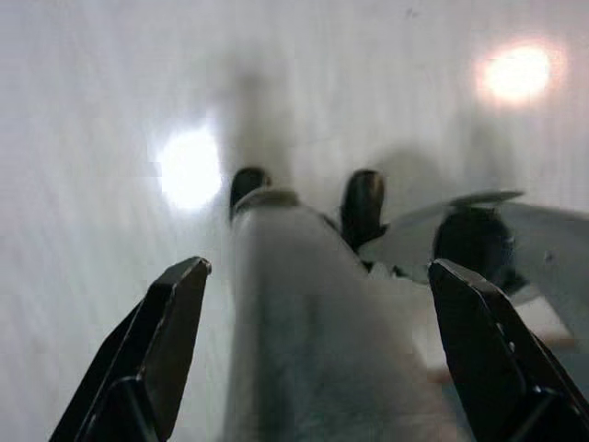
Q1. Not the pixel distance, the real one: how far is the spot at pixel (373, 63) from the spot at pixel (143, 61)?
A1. 34.0 centimetres

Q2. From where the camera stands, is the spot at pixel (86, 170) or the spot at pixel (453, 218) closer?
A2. the spot at pixel (453, 218)

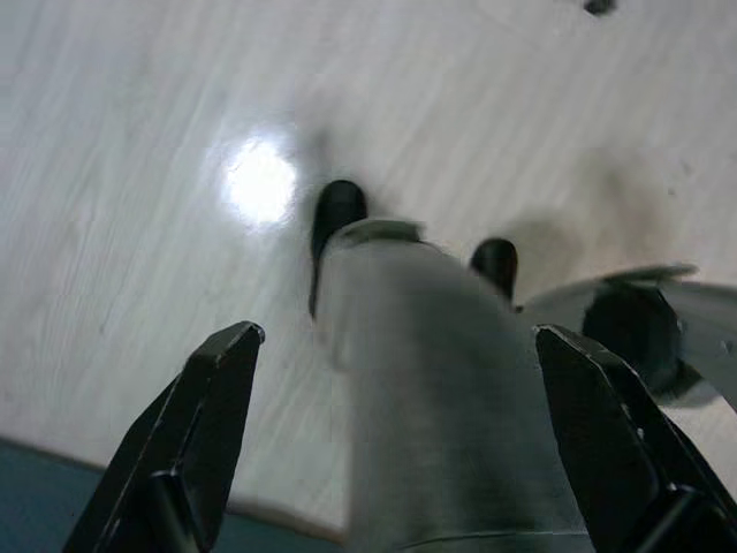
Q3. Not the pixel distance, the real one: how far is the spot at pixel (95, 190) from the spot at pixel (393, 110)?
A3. 37.3 centimetres

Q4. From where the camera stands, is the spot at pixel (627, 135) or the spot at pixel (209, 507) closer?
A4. the spot at pixel (209, 507)

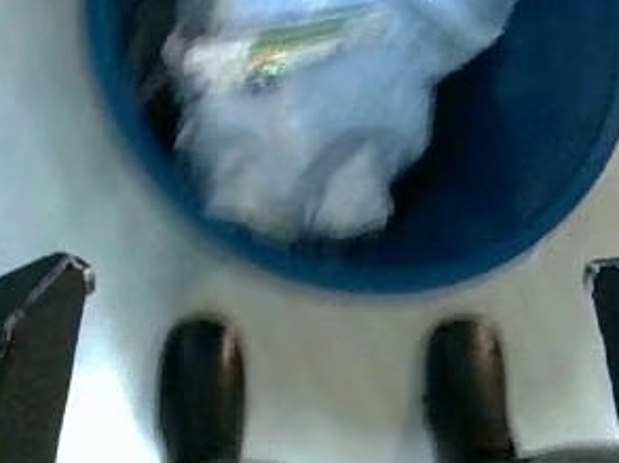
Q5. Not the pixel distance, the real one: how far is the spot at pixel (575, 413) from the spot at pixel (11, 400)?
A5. 69.6 centimetres

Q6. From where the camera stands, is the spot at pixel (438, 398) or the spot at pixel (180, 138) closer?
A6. the spot at pixel (180, 138)

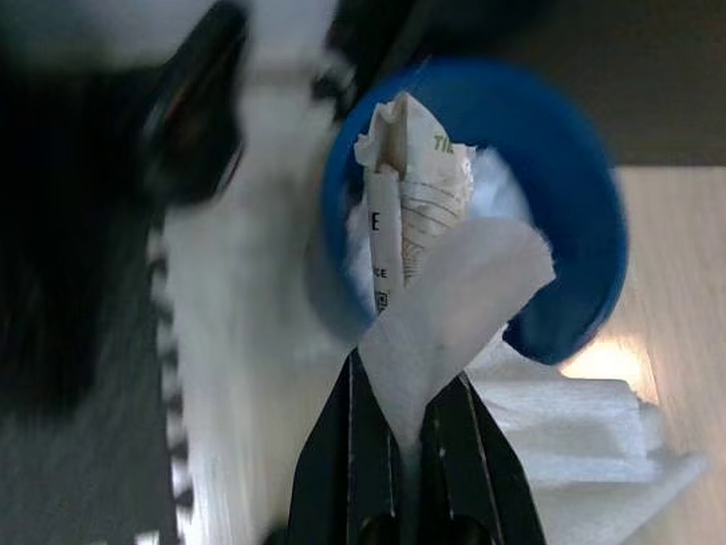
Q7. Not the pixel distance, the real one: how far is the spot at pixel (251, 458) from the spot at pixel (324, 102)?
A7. 45.6 centimetres

